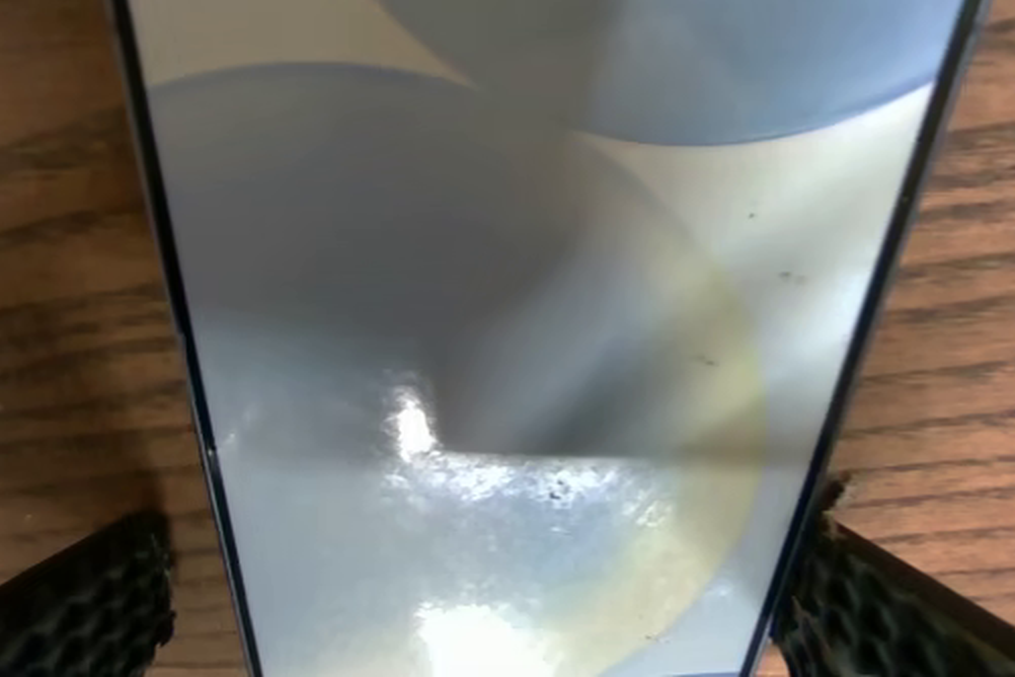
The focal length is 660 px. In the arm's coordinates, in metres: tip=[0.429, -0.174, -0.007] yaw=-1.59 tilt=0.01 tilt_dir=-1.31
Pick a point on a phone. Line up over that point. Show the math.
Phone: pixel (537, 167)
Where the gripper would land: (440, 546)
Error right in the image ≈ 0.010 m
Error up in the image ≈ 0.056 m
Image right, in the arm's axes = (cos(yaw), sin(yaw)) = (cos(-1.59), sin(-1.59)) = (-0.019, -1.000)
Image up, in the arm's axes = (-sin(yaw), cos(yaw)) = (1.000, -0.019)
Move = error right × image right + error up × image up = 0.010 × (-0.019, -1.000) + 0.056 × (1.000, -0.019) = (0.056, -0.011) m
Goal = tip + move = (0.429, -0.174) + (0.056, -0.011) = (0.485, -0.185) m
Length of the move = √(0.056² + (-0.011)²) = 0.057 m
Lined up before moving (within 0.02 m)? 0.057 ≥ 0.02, so no
